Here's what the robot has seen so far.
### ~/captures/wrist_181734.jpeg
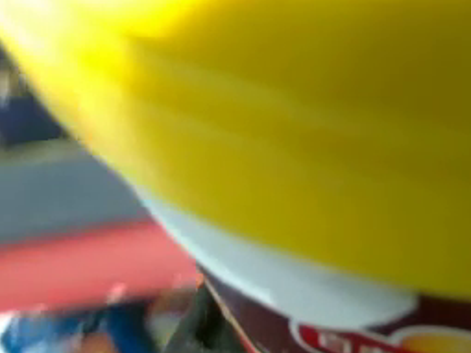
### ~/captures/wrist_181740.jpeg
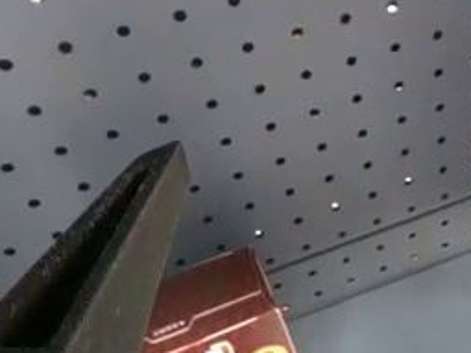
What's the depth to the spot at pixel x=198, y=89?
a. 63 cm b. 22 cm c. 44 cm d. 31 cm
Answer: d
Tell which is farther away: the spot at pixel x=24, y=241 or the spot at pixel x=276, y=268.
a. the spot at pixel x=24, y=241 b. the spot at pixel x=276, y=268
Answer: b
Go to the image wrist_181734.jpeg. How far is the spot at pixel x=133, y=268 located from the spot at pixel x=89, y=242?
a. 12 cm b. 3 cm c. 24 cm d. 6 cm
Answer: b
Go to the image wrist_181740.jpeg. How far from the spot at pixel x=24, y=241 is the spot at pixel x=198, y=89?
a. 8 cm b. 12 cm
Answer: b
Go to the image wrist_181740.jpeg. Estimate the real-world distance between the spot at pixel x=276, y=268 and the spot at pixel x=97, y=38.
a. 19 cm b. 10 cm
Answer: a
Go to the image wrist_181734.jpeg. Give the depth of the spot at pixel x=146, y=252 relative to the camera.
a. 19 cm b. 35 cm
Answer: b
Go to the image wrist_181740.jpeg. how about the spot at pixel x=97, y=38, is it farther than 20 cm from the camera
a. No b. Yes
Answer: b
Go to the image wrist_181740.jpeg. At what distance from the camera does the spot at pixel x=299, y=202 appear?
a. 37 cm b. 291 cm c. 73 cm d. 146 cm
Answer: a
